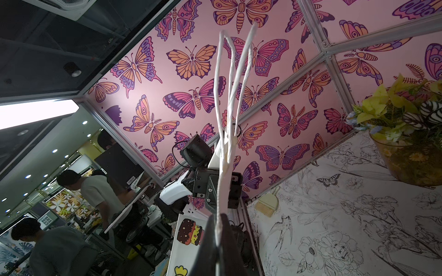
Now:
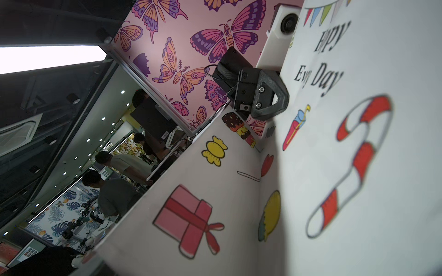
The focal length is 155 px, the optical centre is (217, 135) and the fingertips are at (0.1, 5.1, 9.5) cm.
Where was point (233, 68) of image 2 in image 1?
[196, 152]
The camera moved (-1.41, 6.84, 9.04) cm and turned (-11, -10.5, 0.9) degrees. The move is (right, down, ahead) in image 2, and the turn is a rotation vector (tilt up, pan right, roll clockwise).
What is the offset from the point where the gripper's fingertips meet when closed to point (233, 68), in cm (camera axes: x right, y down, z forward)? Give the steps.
Match in image 1: (196, 152)
Lens distortion: small, but non-square pixels can throw off triangulation
Depth by eye ≈ 28.9 cm
Right of the camera ≈ 3.0 cm
Down from the camera ≈ -11.6 cm
Offset = (right, down, depth) - fingertips = (3.0, -11.6, 28.9) - (0.1, 5.1, 9.5) = (2.9, -16.7, 19.4) cm
Would the fingertips close on that exact spot? no
